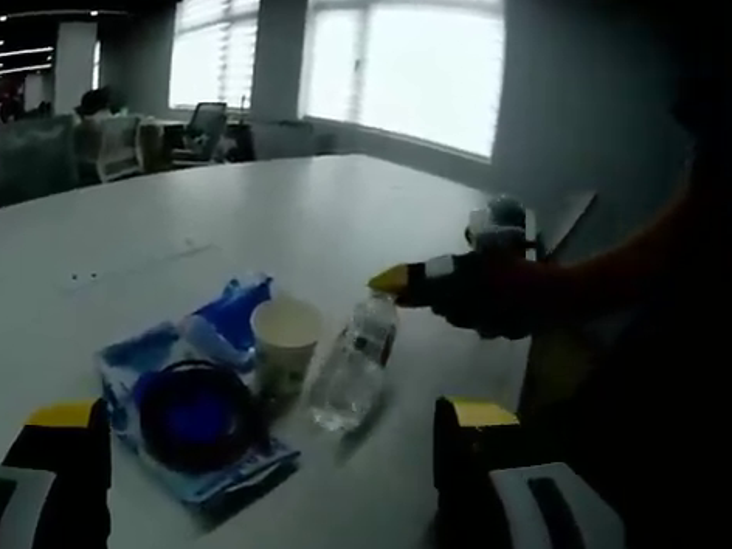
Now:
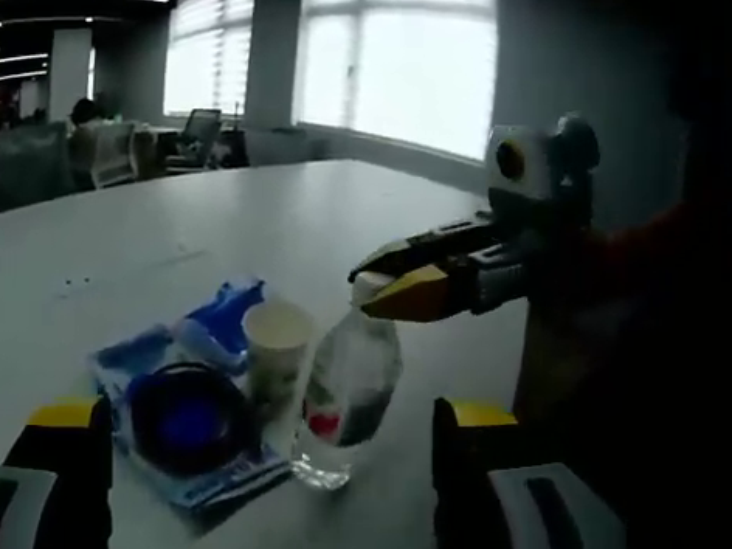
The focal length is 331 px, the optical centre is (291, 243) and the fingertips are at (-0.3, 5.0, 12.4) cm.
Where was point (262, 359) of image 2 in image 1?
[271, 356]
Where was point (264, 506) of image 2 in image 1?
[274, 499]
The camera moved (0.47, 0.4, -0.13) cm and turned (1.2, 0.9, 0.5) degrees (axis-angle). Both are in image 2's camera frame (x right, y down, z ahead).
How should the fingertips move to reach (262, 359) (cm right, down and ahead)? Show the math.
Match in image 1: (271, 356)
Lens distortion: small
With the camera's turn undone = (271, 356) rotated by (-1.2, -0.9, -0.5) degrees = (267, 364)
Shift in x = 267 - 262 = 5 px, too small to triangulate
Depth ~ 29.0 cm
Right of the camera ~ -2.6 cm
Down from the camera ~ 10.6 cm
Offset = (right, down, depth) - fingertips = (-2.6, 10.6, 29.0) - (-0.3, 5.0, 12.4) = (-2.3, 5.6, 16.6) cm
Would the fingertips close on that exact spot? no
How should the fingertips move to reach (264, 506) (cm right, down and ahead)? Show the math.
Match in image 1: (274, 499)
Lens distortion: too large to triangulate
Depth ~ 20.1 cm
Right of the camera ~ -2.2 cm
Down from the camera ~ 20.9 cm
Offset = (right, down, depth) - fingertips = (-2.2, 20.9, 20.1) - (-0.3, 5.0, 12.4) = (-1.9, 15.9, 7.7) cm
Would the fingertips close on that exact spot? no
